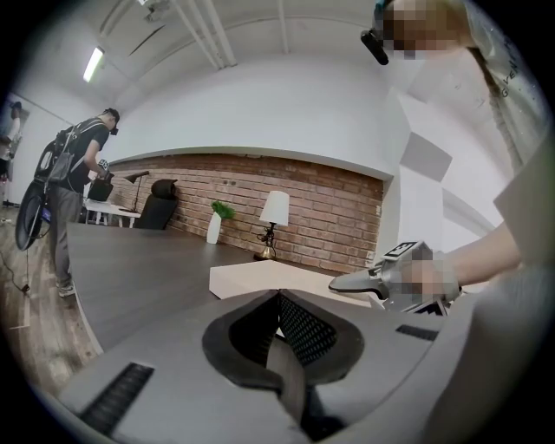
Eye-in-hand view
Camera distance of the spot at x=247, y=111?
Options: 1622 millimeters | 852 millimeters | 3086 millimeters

852 millimeters

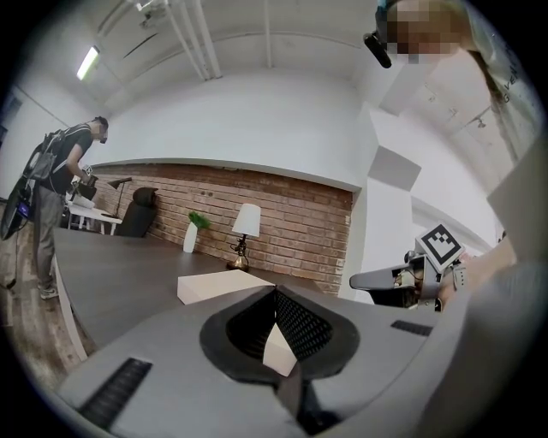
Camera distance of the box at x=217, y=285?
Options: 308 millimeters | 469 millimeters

308 millimeters

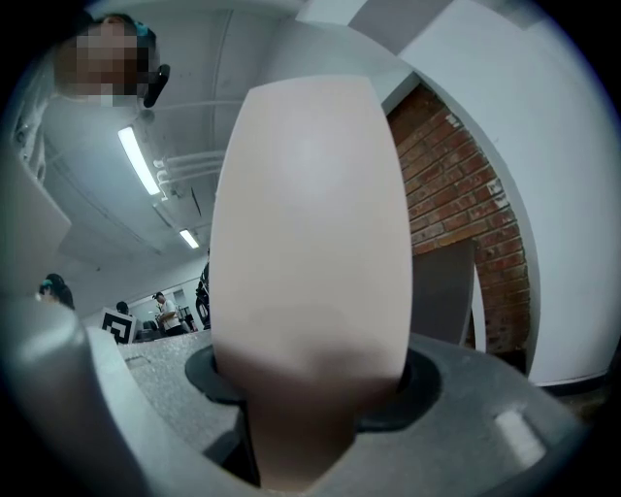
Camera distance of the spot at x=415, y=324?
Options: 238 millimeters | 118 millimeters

238 millimeters

